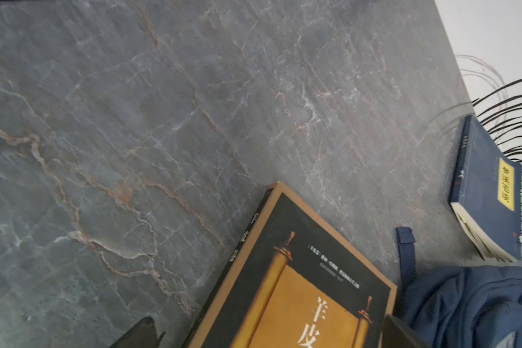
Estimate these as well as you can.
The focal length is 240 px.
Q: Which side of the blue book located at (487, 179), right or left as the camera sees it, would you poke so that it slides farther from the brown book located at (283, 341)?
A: left
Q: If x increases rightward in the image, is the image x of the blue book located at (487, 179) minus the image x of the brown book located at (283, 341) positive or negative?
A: positive
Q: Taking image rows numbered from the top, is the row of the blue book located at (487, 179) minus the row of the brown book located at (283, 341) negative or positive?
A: negative
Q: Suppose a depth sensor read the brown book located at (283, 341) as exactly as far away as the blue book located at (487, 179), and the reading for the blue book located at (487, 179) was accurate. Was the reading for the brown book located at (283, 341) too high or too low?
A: too high
